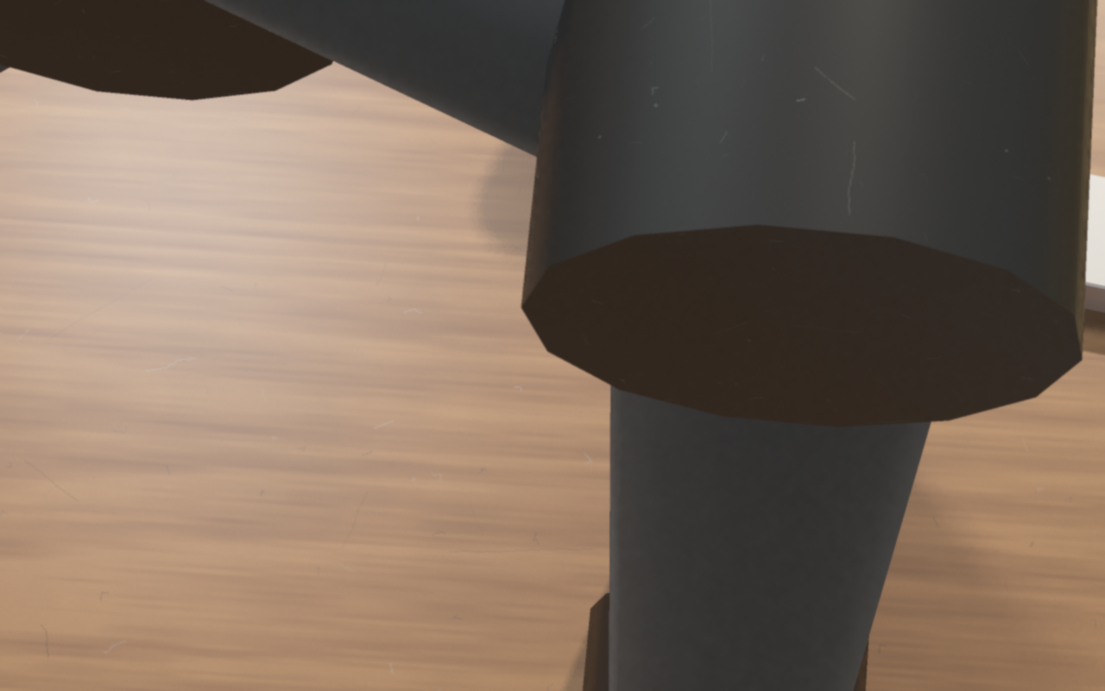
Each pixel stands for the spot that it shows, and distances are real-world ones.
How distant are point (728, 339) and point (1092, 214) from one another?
2.027 feet

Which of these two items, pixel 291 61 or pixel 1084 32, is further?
pixel 291 61

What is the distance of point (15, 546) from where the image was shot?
1054 millimetres

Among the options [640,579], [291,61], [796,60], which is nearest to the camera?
[796,60]

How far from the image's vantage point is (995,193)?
1.448 feet

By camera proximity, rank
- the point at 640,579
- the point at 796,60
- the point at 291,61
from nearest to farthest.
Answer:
the point at 796,60 → the point at 291,61 → the point at 640,579

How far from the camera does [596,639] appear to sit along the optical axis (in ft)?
3.047

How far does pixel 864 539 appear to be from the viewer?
627 mm

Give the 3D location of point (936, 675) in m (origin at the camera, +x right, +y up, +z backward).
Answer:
(0.122, -0.105, -1.040)

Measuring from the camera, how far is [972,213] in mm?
439

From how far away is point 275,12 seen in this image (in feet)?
1.762

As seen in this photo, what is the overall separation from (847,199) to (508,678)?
0.621 meters

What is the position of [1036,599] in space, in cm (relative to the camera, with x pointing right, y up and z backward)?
(15.6, -8.2, -104.9)

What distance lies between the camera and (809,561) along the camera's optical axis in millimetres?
626

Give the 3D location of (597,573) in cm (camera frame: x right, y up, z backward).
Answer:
(1.5, -7.3, -105.2)

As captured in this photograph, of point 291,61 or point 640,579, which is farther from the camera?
point 640,579

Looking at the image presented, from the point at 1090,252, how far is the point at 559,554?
0.200 metres

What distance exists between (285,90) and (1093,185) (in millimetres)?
274

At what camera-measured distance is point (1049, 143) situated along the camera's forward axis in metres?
0.453

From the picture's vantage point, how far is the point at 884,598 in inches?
41.29

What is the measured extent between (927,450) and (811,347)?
1.966 feet

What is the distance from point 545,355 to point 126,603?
159 mm
